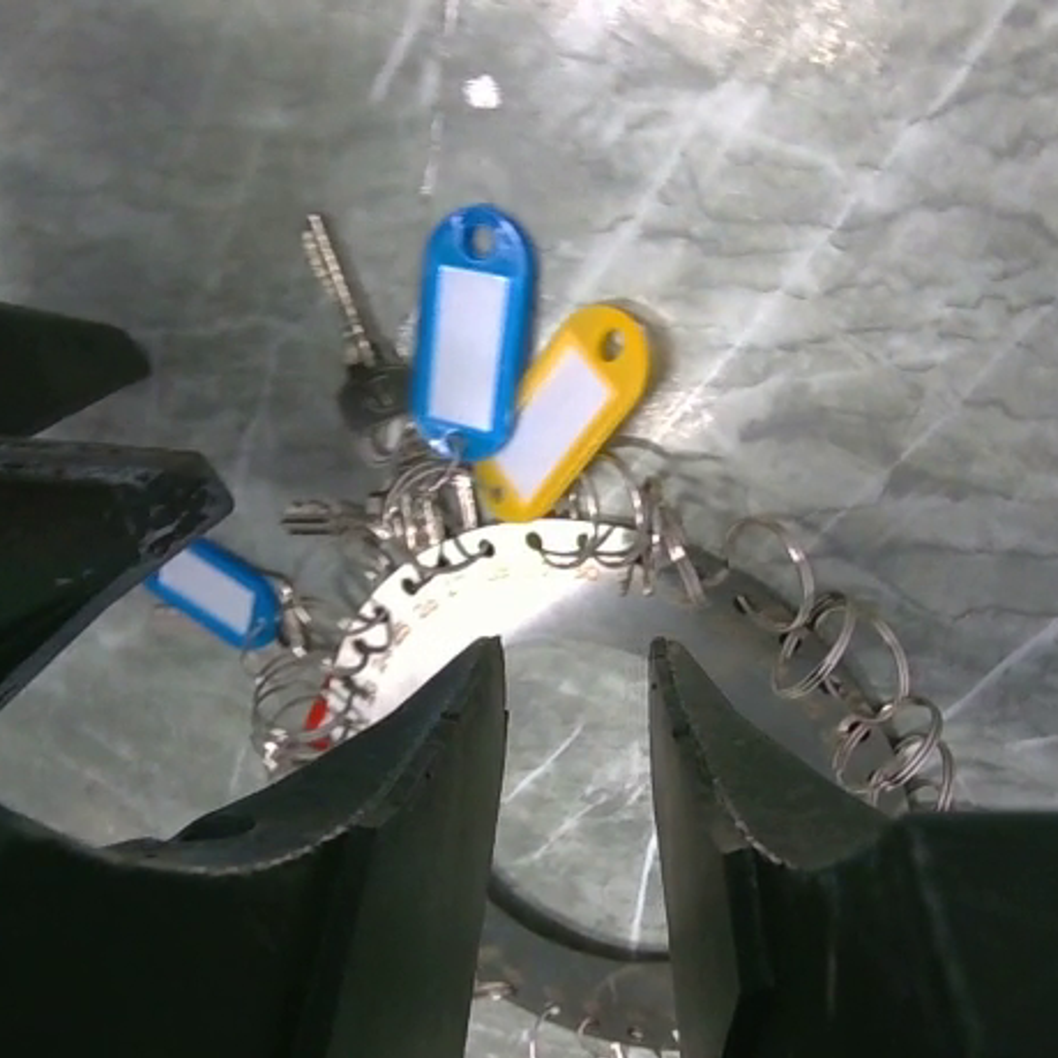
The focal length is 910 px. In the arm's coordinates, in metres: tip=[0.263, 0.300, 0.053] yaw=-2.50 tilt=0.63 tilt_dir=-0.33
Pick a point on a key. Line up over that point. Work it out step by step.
Key: pixel (374, 390)
Spot straight below the gripper: (654, 576)
Offset right in the picture ~ -0.063 m
Offset up in the picture ~ 0.033 m
Picture right, in the arm's axes = (cos(yaw), sin(yaw)) = (cos(-2.50), sin(-2.50)) = (-0.801, -0.598)
Picture up, in the arm's axes = (-sin(yaw), cos(yaw)) = (0.598, -0.801)
Move = offset right * picture right + offset up * picture up = -0.063 * (-0.801, -0.598) + 0.033 * (0.598, -0.801) = (0.070, 0.011) m
New position = tip + move = (0.263, 0.300) + (0.070, 0.011) = (0.333, 0.311) m
Distance to move = sqrt(0.070**2 + 0.011**2) = 0.071 m
Lined up before moving (within 0.02 m)? 0.071 >= 0.02, so no
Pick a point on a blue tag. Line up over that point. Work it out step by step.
Blue tag: pixel (478, 300)
Spot straight below the gripper: (654, 576)
Offset right in the picture ~ -0.034 m
Offset up in the picture ~ 0.053 m
Picture right, in the arm's axes = (cos(yaw), sin(yaw)) = (cos(-2.50), sin(-2.50)) = (-0.801, -0.598)
Picture up, in the arm's axes = (-sin(yaw), cos(yaw)) = (0.598, -0.801)
Move = offset right * picture right + offset up * picture up = -0.034 * (-0.801, -0.598) + 0.053 * (0.598, -0.801) = (0.059, -0.022) m
New position = tip + move = (0.263, 0.300) + (0.059, -0.022) = (0.322, 0.278) m
Distance to move = sqrt(0.059**2 + (-0.022)**2) = 0.063 m
Lined up before moving (within 0.02 m)? 0.063 >= 0.02, so no
